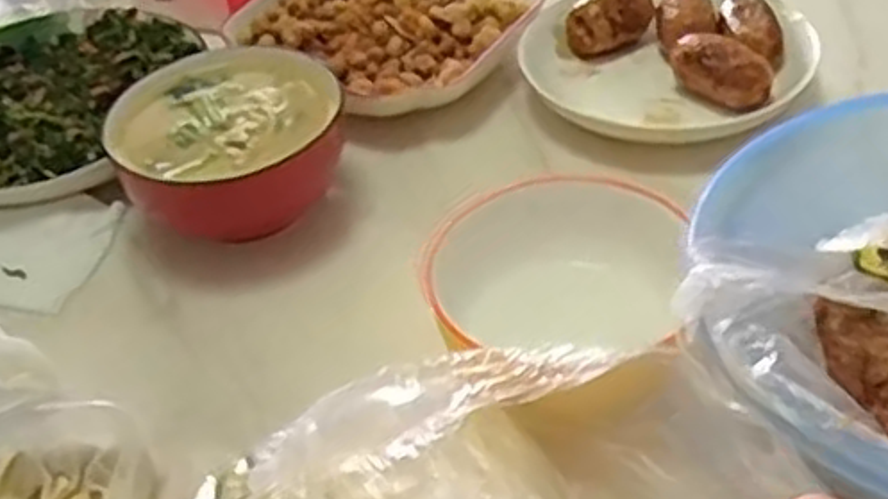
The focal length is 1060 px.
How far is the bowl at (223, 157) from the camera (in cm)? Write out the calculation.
Opposite edges: (102, 144), (343, 144)
Physical span ≈ 13.5 cm
Apparent span = 343 − 102 = 241 px
Depth = focal length × physical span / apparent span = 1060 × 13.5 / 241 = 59.4 cm
